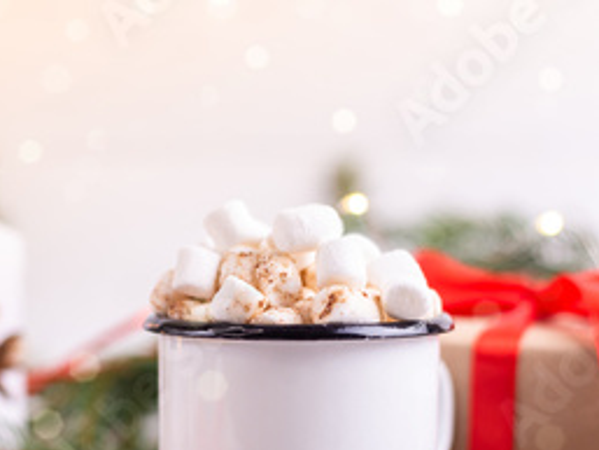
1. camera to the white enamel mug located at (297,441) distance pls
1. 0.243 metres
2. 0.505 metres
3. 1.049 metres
2
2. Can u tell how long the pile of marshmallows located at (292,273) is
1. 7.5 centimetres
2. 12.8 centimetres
1
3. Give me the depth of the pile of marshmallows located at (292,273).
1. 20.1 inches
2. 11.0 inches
1
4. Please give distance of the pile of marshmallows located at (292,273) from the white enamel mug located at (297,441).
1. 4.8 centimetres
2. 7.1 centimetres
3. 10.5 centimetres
1
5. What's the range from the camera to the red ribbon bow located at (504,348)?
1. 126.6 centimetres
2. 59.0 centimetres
2
